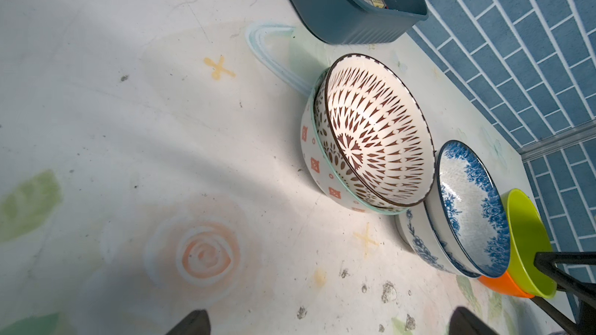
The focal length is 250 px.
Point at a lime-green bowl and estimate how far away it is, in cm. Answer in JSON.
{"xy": [529, 236], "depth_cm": 31.3}
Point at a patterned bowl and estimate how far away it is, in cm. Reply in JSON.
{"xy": [374, 131], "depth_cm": 24.2}
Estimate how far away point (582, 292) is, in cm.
21.2
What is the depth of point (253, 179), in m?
0.182
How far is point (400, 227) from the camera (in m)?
0.262
